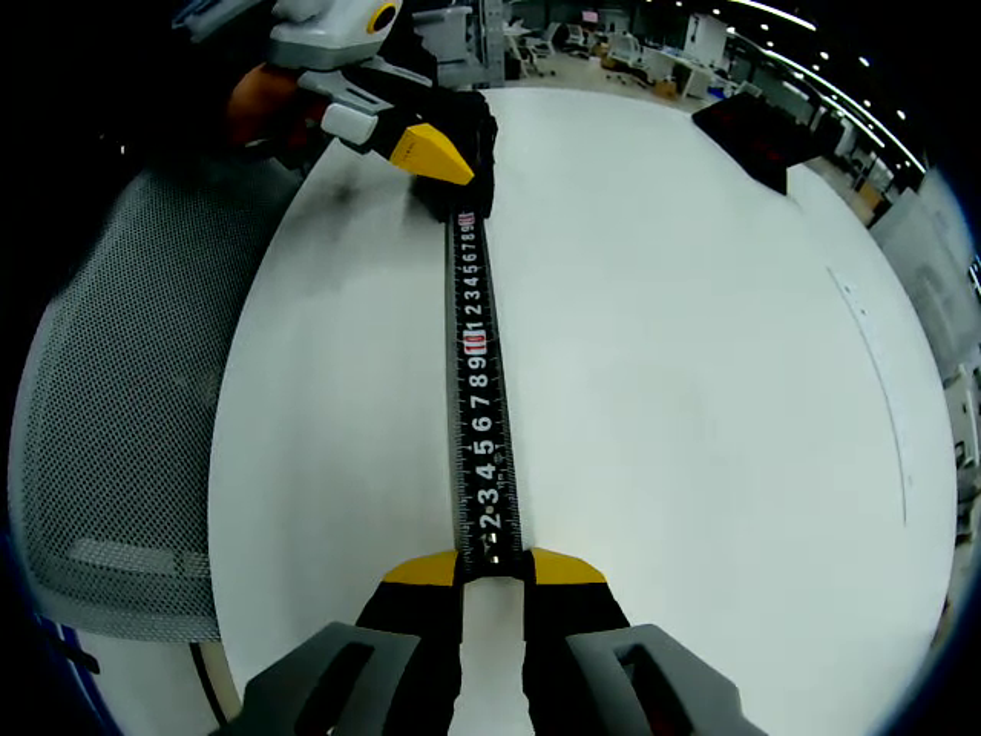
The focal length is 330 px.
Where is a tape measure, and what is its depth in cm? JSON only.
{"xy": [488, 522], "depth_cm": 11.1}
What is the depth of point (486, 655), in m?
0.105
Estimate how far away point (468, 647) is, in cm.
10.7
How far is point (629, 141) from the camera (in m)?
0.242
